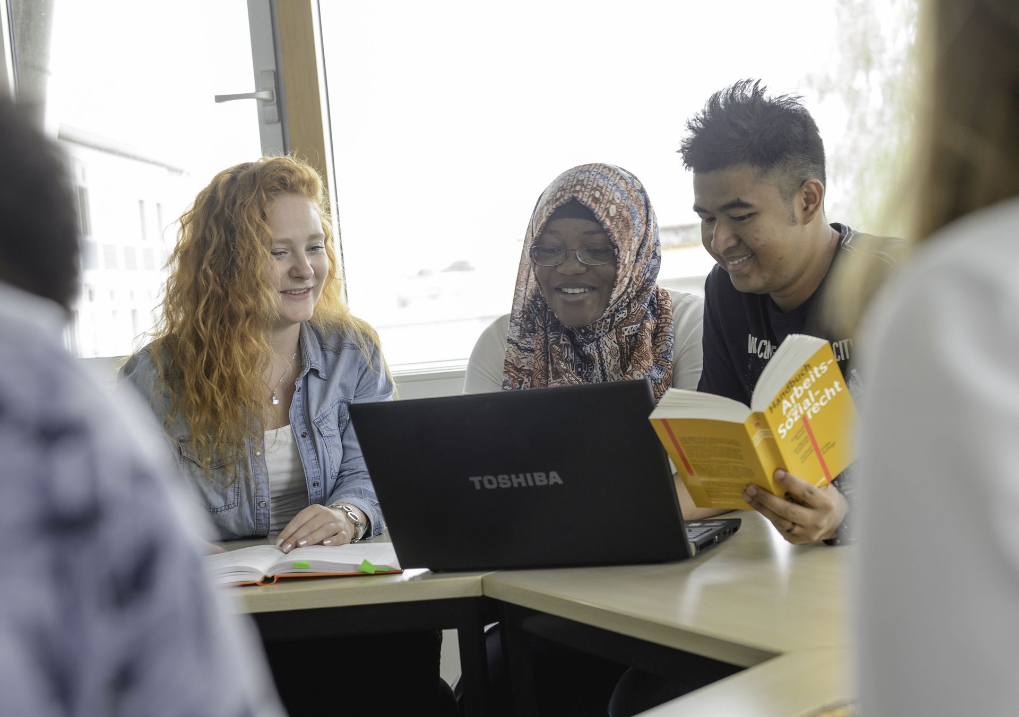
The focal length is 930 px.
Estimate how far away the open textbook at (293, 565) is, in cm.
139.7
